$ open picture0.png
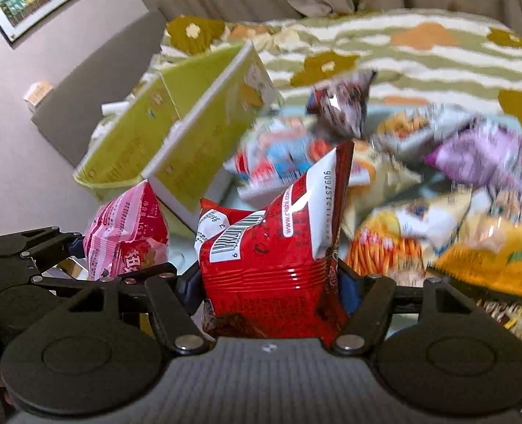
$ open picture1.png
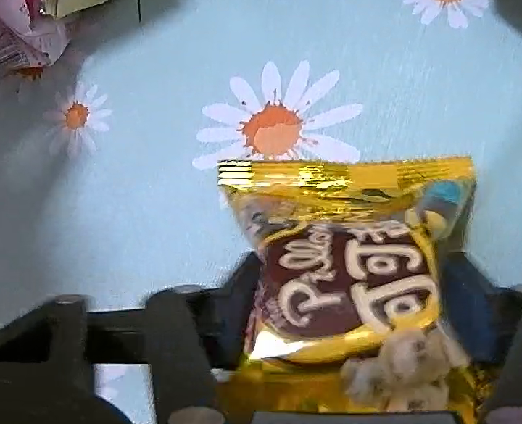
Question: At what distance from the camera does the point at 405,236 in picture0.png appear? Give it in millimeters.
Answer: 198 mm

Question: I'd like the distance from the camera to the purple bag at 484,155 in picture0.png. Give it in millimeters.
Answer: 200 mm

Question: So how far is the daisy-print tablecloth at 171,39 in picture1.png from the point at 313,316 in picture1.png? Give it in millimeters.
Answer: 163 mm

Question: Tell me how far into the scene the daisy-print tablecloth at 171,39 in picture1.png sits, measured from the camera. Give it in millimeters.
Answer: 229 mm

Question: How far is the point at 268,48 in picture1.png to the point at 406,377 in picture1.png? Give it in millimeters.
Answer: 157 mm

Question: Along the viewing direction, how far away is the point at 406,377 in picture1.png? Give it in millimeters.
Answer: 99 mm

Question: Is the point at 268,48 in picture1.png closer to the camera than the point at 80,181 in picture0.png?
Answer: Yes

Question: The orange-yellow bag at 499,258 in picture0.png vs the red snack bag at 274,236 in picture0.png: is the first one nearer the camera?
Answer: No

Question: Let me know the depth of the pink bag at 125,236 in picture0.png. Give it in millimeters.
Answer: 164 mm

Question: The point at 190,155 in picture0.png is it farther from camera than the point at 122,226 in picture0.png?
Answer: Yes

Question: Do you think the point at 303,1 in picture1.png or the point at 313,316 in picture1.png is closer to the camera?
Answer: The point at 313,316 in picture1.png

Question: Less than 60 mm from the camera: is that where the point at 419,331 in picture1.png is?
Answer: No

